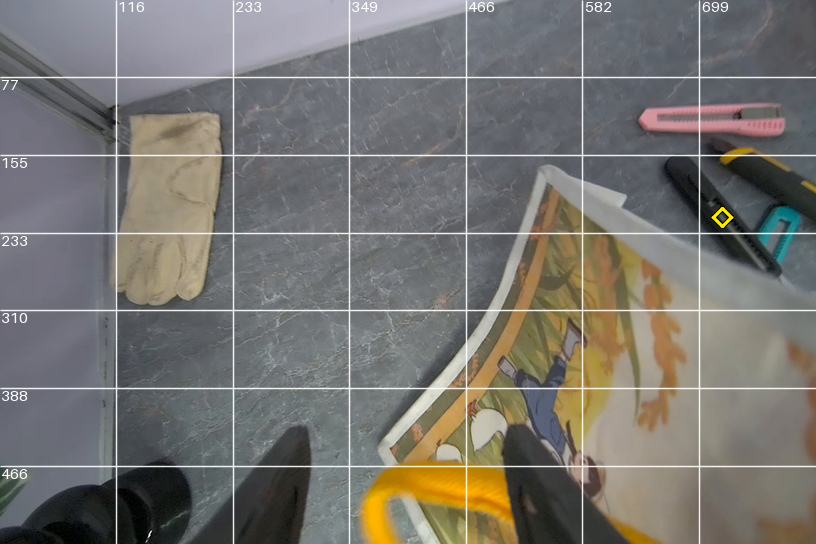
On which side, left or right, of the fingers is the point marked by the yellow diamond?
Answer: Right.
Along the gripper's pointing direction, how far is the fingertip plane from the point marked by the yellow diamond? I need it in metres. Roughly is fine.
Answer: 0.27 metres.
